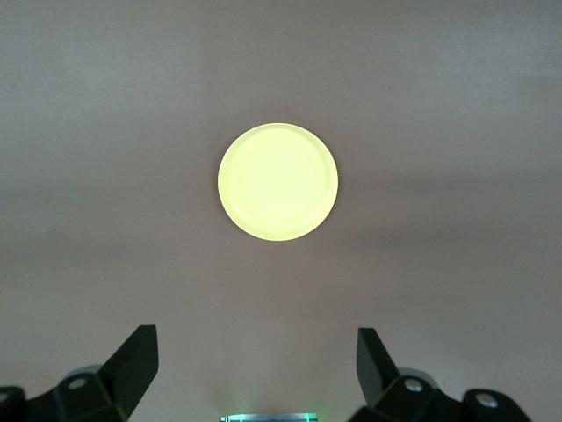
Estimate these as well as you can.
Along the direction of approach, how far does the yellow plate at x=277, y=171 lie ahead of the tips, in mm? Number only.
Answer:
384
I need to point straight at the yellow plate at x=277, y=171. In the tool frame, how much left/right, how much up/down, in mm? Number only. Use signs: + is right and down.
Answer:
(6, -80)
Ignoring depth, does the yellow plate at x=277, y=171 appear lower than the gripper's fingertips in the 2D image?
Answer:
no
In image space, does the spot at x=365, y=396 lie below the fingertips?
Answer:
yes
